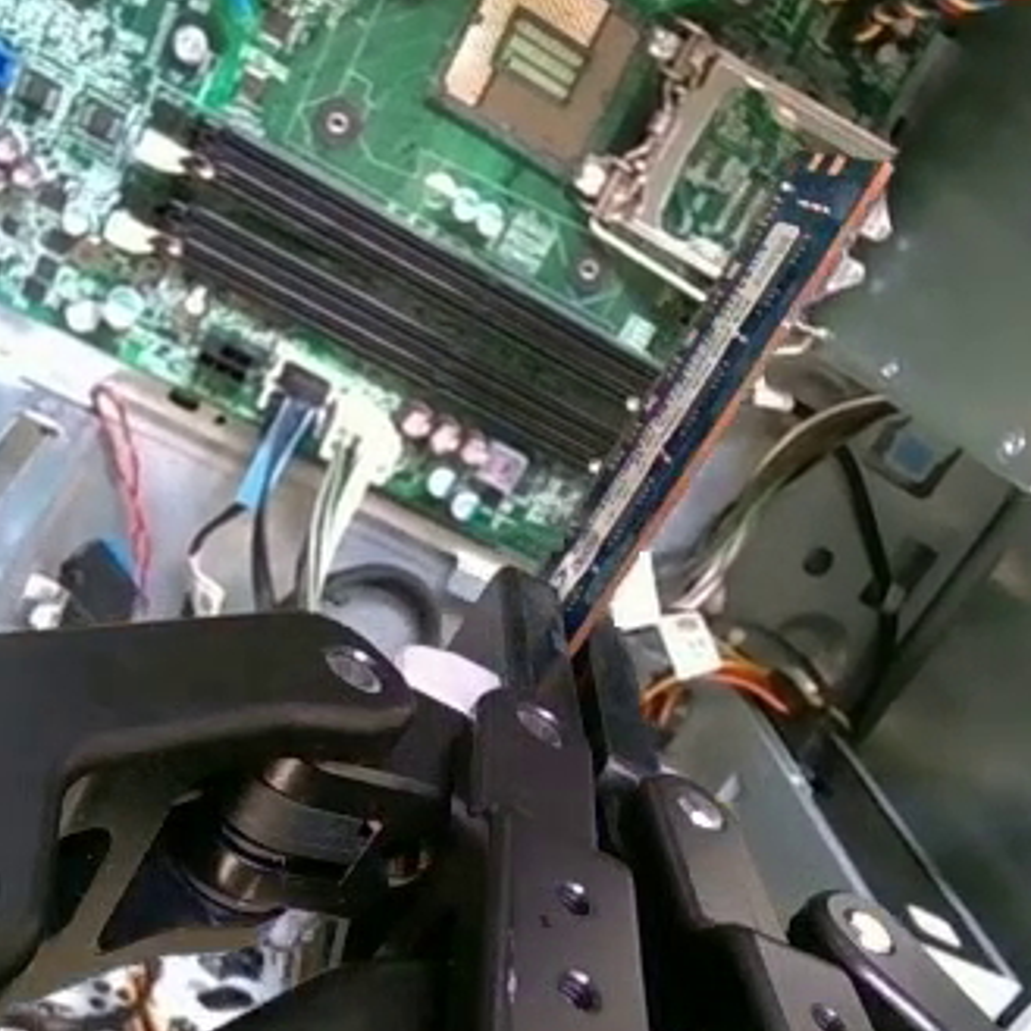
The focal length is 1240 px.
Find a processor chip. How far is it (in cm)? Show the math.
Location: (540, 61)
Edges: (472, 21), (612, 98)
Size in pixels = sqrt((612 - 472)^2 + (98 - 21)^2) = 160 px
True size ≈ 4.0 cm
Distance from the camera = focal length * true size / size in pixels = 1240 * 4.0 / 160 = 31.0 cm
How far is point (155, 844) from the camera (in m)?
0.103
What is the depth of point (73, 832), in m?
0.086
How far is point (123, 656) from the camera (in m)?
0.093
